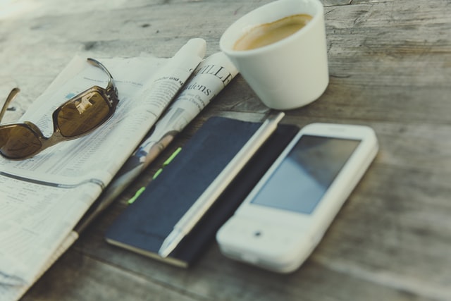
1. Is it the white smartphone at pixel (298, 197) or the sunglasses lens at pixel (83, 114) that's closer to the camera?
The white smartphone
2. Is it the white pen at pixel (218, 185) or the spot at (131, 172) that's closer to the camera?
The white pen at pixel (218, 185)
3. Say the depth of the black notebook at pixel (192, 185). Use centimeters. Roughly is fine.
~46 centimeters
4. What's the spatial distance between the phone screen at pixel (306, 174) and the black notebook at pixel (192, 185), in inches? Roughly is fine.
~3 inches
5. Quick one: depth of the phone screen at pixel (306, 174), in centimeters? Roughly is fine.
~42 centimeters
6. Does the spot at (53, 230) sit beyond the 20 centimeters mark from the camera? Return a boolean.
True
